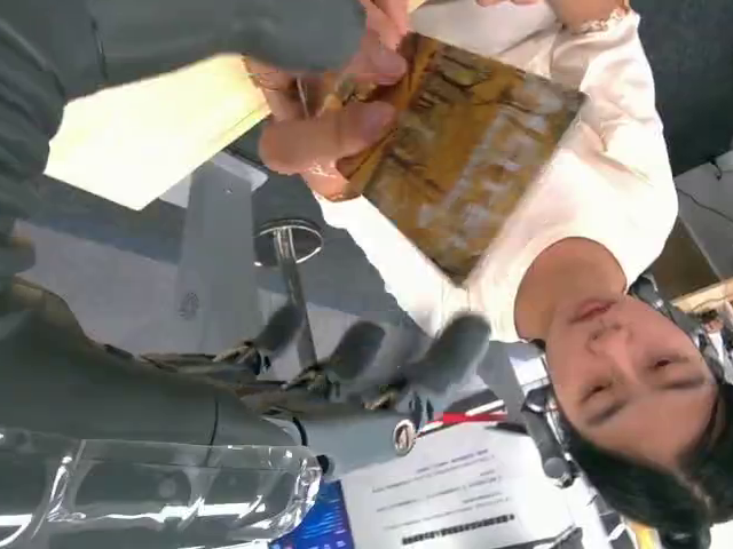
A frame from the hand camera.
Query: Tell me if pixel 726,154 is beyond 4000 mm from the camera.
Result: No
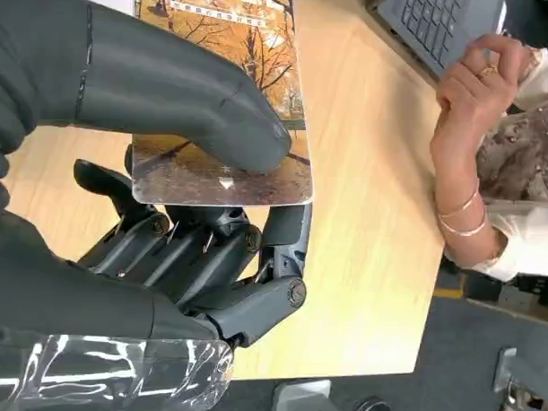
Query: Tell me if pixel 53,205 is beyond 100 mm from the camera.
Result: Yes
